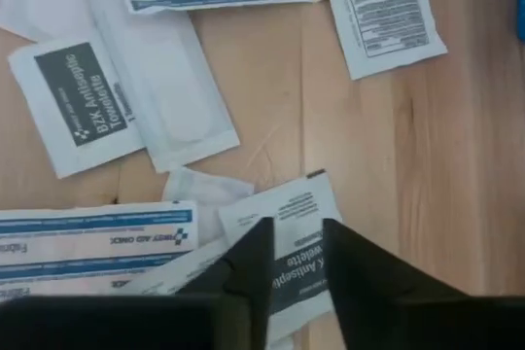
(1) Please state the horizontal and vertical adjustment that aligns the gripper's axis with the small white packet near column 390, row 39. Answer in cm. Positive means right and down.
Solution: [5.0, -6.5]
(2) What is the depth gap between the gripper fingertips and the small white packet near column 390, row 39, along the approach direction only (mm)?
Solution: 74
